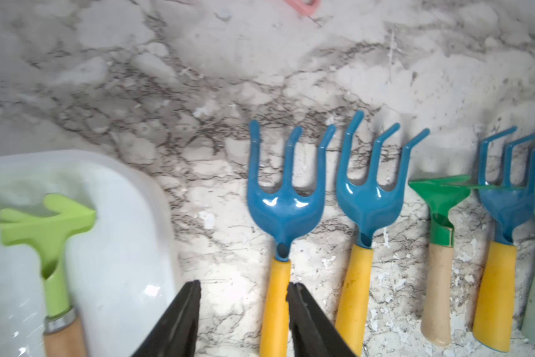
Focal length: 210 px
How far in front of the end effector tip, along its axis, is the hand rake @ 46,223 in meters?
0.069

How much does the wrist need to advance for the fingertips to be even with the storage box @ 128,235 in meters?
0.077

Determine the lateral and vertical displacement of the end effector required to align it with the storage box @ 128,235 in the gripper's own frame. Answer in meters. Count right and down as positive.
-0.098, 0.039

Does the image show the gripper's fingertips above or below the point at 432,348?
above

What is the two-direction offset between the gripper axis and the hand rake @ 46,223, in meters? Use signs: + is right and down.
-0.155, 0.020

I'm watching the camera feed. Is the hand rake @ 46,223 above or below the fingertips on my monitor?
above

